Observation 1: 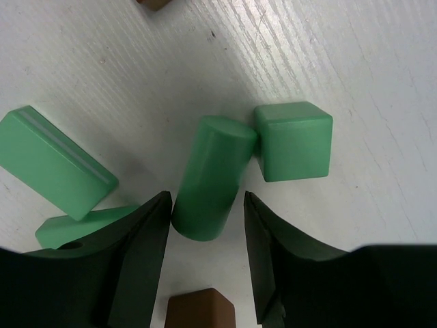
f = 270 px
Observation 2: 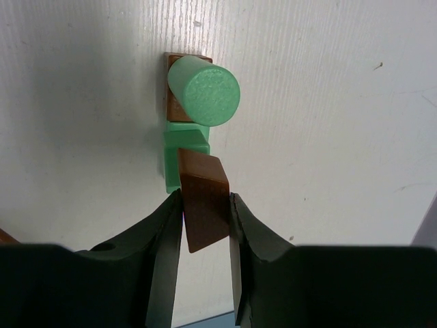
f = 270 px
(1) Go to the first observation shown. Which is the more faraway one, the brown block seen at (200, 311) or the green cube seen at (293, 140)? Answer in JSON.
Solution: {"result": "brown block"}
